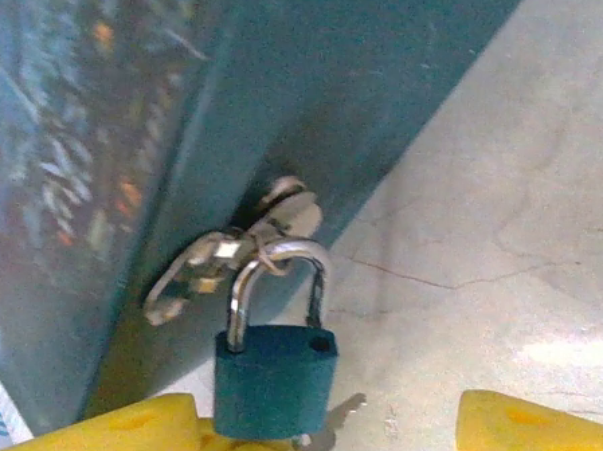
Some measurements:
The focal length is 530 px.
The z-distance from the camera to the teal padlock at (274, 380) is 10.0 cm.
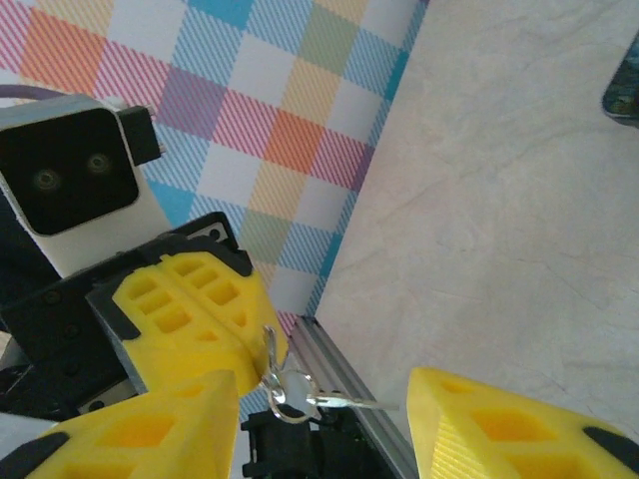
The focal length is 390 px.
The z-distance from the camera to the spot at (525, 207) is 36.7 cm.
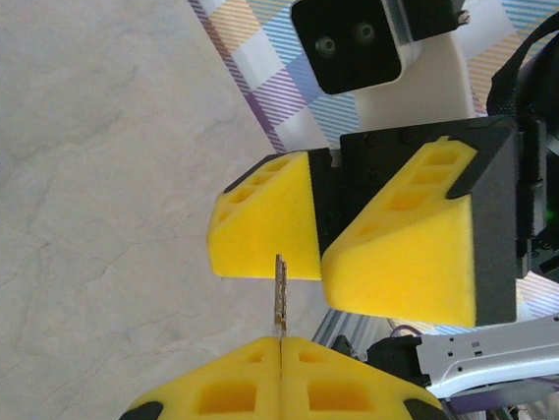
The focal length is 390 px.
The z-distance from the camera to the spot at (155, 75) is 54.6 cm.
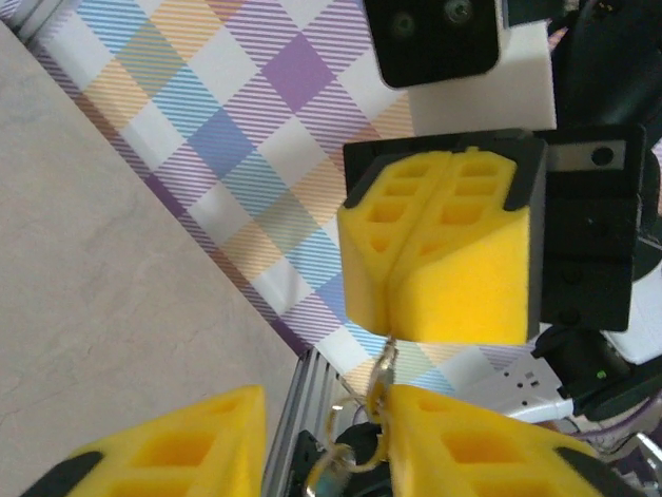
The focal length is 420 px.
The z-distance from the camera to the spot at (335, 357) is 81.5 cm.
